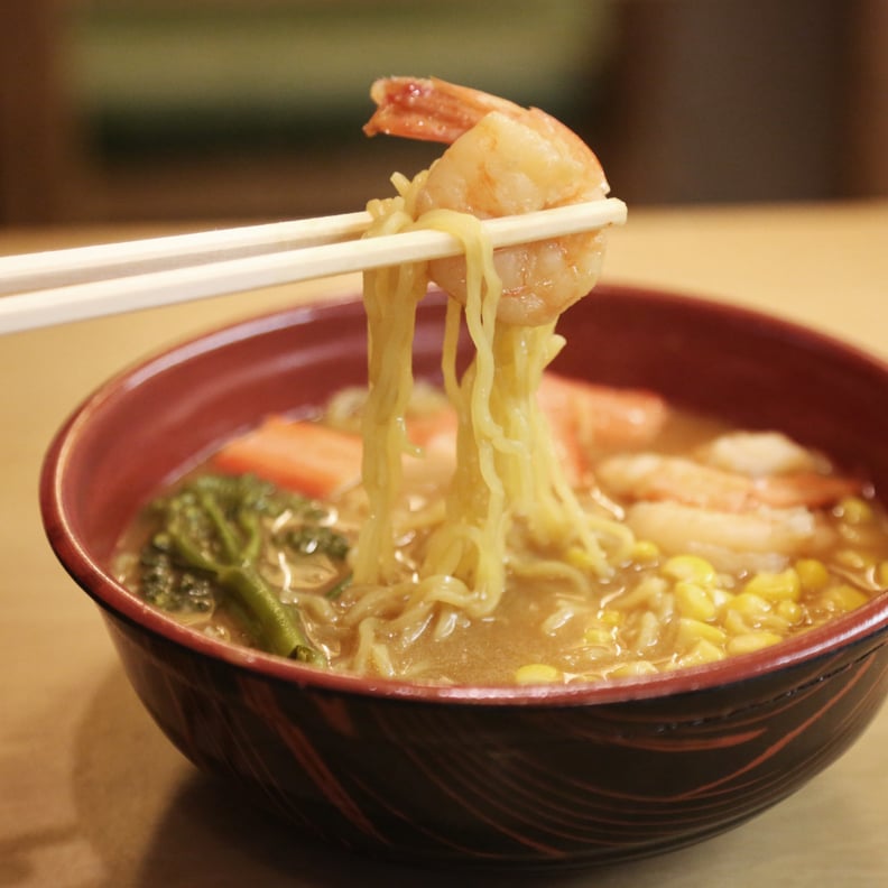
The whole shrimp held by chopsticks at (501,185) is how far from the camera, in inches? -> approximately 13.4 in
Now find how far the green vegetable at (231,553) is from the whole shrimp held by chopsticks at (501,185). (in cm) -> approximately 11.3 cm
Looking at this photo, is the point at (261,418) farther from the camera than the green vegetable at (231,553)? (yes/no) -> yes
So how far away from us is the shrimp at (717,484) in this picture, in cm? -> approximately 42.1 cm
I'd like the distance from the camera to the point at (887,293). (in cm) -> approximately 58.5 cm
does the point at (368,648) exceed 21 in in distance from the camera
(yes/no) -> no
